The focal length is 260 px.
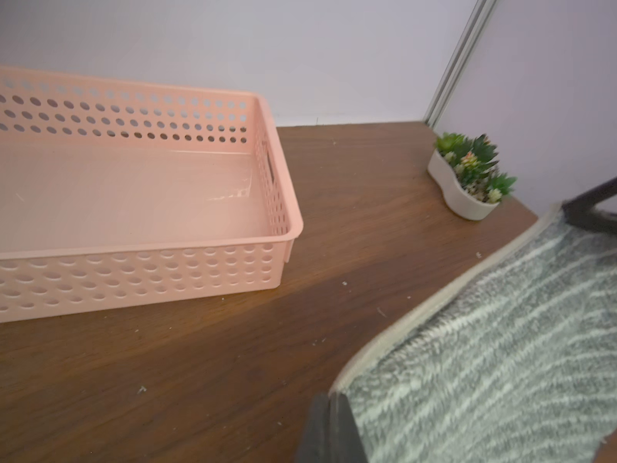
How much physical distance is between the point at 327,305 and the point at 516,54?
65.0 cm

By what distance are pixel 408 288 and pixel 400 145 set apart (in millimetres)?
395

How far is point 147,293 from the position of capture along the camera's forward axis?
0.24 metres

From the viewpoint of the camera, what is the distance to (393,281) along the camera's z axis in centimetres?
33.0

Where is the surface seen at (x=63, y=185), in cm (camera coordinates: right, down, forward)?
(-28.7, -5.0, 32.8)

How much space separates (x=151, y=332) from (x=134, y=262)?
69 millimetres

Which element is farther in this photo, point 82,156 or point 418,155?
point 418,155

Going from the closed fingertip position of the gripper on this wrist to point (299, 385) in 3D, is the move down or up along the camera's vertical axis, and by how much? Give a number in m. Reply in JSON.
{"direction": "down", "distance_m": 0.076}

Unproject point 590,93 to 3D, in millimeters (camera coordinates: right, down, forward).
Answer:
(503, -231, 434)

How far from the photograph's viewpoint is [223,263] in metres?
0.23

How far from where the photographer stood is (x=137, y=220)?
315 mm

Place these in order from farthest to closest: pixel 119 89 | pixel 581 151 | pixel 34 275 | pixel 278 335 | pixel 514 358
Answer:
pixel 581 151 > pixel 119 89 > pixel 278 335 > pixel 34 275 > pixel 514 358

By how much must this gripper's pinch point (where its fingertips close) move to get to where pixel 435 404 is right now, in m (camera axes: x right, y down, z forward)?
(0.061, 0.032, 0.036)

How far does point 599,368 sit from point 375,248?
0.24m

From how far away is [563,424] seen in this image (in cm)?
16.3

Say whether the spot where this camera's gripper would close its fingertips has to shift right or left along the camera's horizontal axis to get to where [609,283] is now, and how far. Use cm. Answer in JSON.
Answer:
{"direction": "right", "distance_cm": 19.0}

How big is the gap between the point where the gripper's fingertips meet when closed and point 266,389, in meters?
0.15

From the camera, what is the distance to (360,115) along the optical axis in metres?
0.62

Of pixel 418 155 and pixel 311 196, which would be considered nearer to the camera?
pixel 311 196

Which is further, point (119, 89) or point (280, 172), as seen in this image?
point (119, 89)

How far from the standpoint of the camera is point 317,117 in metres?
0.57

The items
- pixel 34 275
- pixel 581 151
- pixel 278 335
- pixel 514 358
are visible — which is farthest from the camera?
pixel 581 151

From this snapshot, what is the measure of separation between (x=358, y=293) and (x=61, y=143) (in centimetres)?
42.0

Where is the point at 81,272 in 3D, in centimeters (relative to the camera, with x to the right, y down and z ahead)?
(-16.8, 2.9, 20.4)

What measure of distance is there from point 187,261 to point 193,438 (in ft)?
0.41

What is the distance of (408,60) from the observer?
1.923 feet

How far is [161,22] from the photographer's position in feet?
1.21
